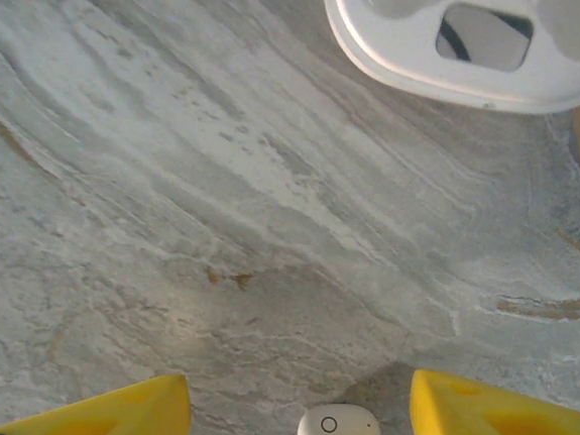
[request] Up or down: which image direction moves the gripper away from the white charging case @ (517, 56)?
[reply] down
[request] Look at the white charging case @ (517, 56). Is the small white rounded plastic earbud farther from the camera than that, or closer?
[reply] farther
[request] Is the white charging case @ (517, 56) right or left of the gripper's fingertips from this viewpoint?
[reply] right
